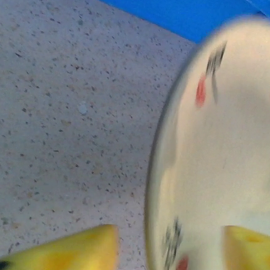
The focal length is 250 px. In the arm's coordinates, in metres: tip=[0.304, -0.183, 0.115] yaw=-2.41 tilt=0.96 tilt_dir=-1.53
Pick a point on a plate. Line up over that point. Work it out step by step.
Plate: pixel (241, 143)
Spot straight below the gripper: (169, 238)
Error right in the picture ≈ 0.043 m
Error up in the picture ≈ 0.042 m
Picture right, in the arm's axes = (cos(yaw), sin(yaw)) = (cos(-2.41), sin(-2.41)) = (-0.744, -0.668)
Picture up, in the arm's axes = (-sin(yaw), cos(yaw)) = (0.668, -0.744)
Move = error right × picture right + error up × picture up = 0.043 × (-0.744, -0.668) + 0.042 × (0.668, -0.744) = (-0.004, -0.060) m
Goal = tip + move = (0.304, -0.183) + (-0.004, -0.060) = (0.300, -0.243) m
Length of the move = √((-0.004)² + (-0.060)²) = 0.060 m
Already lined up (within 0.02 m)? 0.060 ≥ 0.02, so no
